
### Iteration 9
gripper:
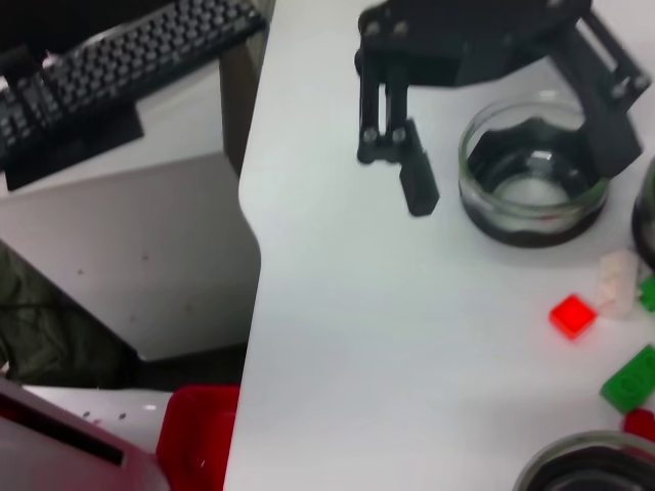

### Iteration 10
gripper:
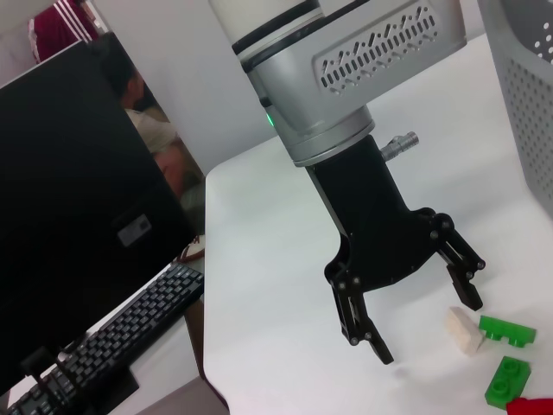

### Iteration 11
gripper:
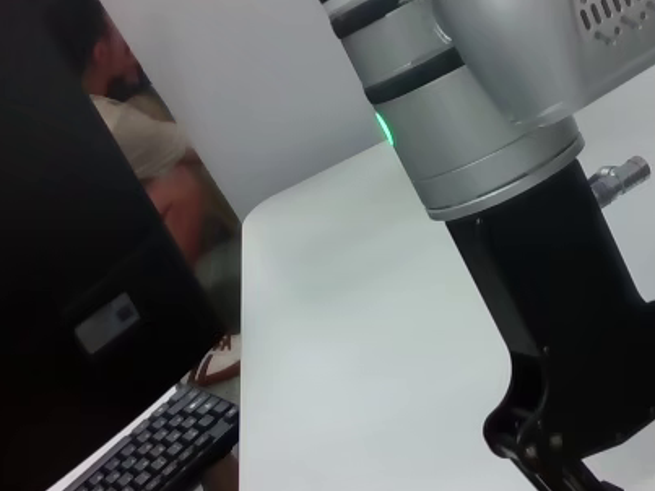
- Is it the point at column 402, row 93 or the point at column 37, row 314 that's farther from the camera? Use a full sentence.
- From the camera's viewpoint, the farther of the point at column 402, row 93 and the point at column 37, row 314 is the point at column 37, row 314.
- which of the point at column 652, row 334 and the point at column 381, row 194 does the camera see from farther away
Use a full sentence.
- Of the point at column 652, row 334 and the point at column 381, row 194, the one with the larger depth is the point at column 381, row 194.
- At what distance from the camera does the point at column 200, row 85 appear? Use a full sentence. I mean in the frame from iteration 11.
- Relative to the camera, the point at column 200, row 85 sits at a depth of 77.8 centimetres.
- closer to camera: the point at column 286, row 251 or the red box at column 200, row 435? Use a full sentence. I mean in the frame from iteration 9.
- Between the point at column 286, row 251 and the red box at column 200, row 435, the one more in the foreground is the point at column 286, row 251.
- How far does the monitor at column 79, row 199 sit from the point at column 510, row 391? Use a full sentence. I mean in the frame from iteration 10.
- From the point at column 510, row 391 to the monitor at column 79, row 199 it is 57.8 centimetres.
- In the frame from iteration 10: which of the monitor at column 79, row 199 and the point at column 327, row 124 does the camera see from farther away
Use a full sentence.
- Of the monitor at column 79, row 199 and the point at column 327, row 124, the one farther from the camera is the monitor at column 79, row 199.
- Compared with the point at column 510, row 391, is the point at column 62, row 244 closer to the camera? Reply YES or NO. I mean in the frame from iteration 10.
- NO
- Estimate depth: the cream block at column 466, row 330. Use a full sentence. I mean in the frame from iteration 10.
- The depth of the cream block at column 466, row 330 is 36.4 centimetres.
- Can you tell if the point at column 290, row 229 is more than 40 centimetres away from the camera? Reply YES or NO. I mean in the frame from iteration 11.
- YES
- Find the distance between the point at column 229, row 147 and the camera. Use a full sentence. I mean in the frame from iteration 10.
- From where the picture was taken, the point at column 229, row 147 is about 79.8 centimetres away.
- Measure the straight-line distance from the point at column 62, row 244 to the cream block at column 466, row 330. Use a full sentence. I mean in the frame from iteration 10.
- As the crow flies, the point at column 62, row 244 to the cream block at column 466, row 330 is 54.9 centimetres.
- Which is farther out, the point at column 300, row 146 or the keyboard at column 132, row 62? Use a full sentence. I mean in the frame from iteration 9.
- In terms of distance to the camera, between the point at column 300, row 146 and the keyboard at column 132, row 62 the larger belongs to the keyboard at column 132, row 62.
